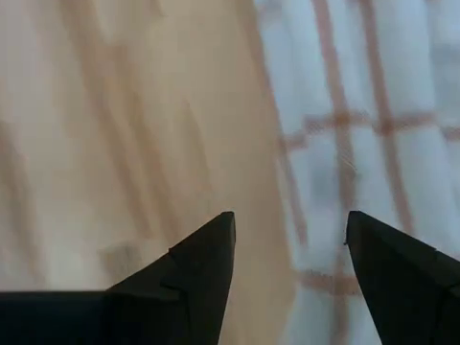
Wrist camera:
(1) Is the towel at (380, 144) on the gripper's line, within 3 centimeters?
Solution: no
(2) Still short of the towel at (380, 144) after the jaws advance 2 centimeters straight ahead?
Solution: yes
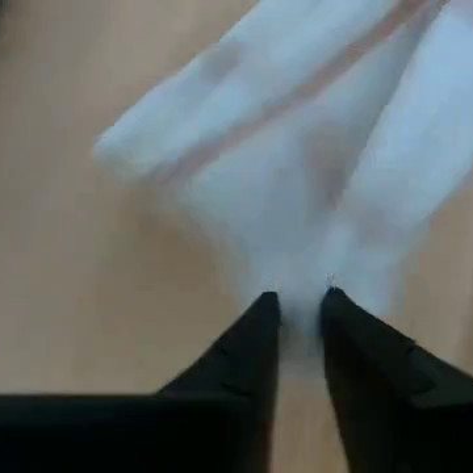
(3) Is the towel at (368, 171) on the gripper's line, within 5 centimeters?
Solution: yes
(4) Still short of the towel at (368, 171) after the jaws advance 2 centimeters straight ahead?
Solution: yes
